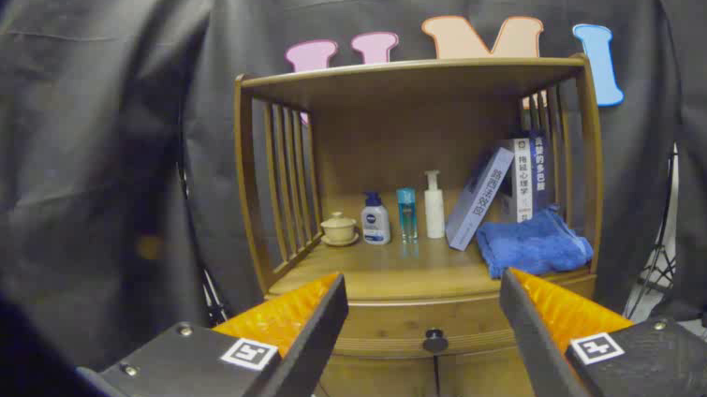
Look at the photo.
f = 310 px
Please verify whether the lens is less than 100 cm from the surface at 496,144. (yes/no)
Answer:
yes
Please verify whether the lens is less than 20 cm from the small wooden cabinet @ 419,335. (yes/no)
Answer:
no
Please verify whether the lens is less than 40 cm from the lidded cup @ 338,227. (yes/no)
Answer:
no
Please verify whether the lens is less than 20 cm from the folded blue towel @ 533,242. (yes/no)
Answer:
no
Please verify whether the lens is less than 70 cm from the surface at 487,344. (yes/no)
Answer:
yes
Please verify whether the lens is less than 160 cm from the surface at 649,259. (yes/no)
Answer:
yes
